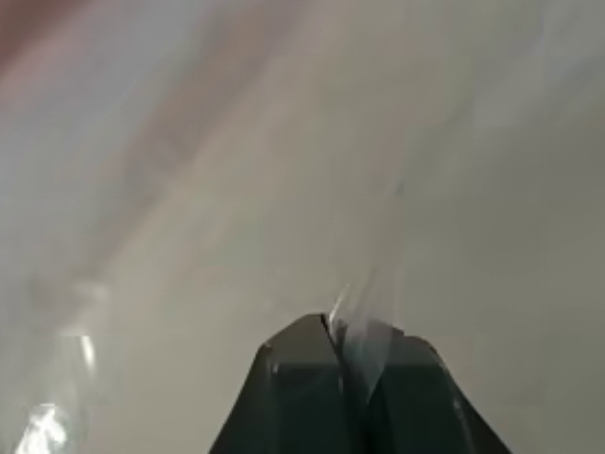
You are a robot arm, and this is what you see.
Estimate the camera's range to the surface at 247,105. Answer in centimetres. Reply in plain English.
The distance between the lens and the surface at 247,105 is 26.0 cm.
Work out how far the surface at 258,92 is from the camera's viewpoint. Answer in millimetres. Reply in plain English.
The surface at 258,92 sits 260 mm from the camera.
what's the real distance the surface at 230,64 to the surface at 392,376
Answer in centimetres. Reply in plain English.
As the crow flies, the surface at 230,64 to the surface at 392,376 is 21.4 cm.
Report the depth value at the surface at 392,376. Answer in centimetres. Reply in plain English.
The surface at 392,376 sits 7.6 cm from the camera.
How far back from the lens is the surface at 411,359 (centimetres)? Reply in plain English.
The z-distance from the camera to the surface at 411,359 is 7.9 cm.
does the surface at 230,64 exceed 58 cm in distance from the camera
no
